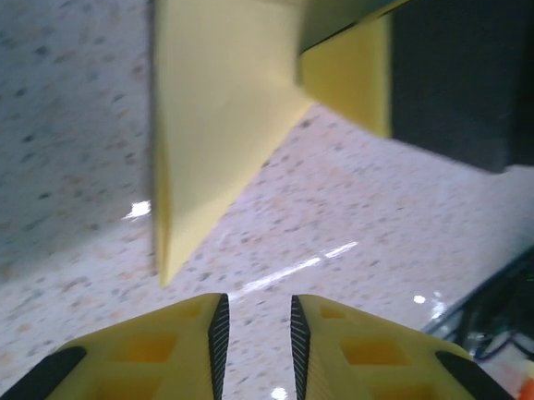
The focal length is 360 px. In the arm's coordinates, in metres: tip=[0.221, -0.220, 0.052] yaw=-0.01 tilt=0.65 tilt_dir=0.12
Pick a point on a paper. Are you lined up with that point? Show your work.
Paper: pixel (237, 17)
Spot straight below the gripper: (185, 237)
Offset right in the picture ≈ 0.023 m
Offset up in the picture ≈ 0.070 m
Picture right, in the arm's axes = (cos(yaw), sin(yaw)) = (cos(-0.01), sin(-0.01)) = (1.000, -0.010)
Picture up, in the arm's axes = (-sin(yaw), cos(yaw)) = (0.010, 1.000)
Move = offset right · picture right + offset up · picture up = 0.023 · (1.000, -0.010) + 0.070 · (0.010, 1.000) = (0.024, 0.070) m
Goal = tip + move = (0.221, -0.220) + (0.024, 0.070) = (0.245, -0.150) m
Distance to move = √(0.024² + 0.070²) = 0.074 m
Lined up (within 0.02 m)? 0.074 ≥ 0.02, so no
